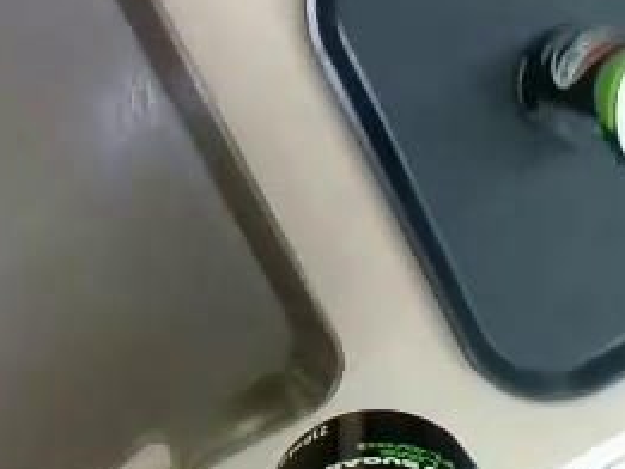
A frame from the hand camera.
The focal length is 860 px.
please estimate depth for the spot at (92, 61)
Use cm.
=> About 37.2 centimetres
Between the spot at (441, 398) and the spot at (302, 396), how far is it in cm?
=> About 7.6 centimetres
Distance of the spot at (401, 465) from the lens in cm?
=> About 15.9 centimetres
